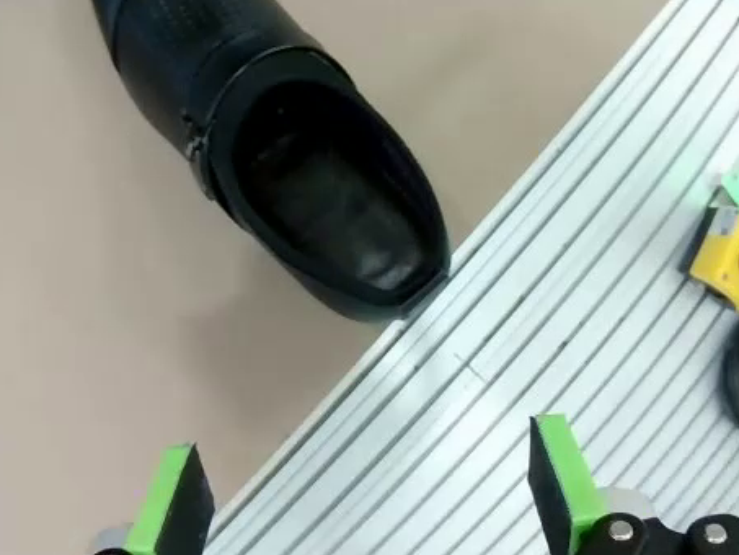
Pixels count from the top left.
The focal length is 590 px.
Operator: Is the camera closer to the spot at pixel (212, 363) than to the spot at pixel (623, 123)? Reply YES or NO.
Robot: YES
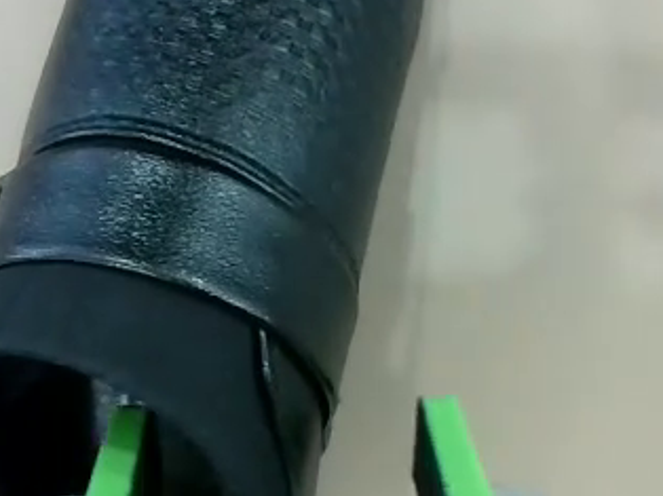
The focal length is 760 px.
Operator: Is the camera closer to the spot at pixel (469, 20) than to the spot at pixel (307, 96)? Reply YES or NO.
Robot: NO
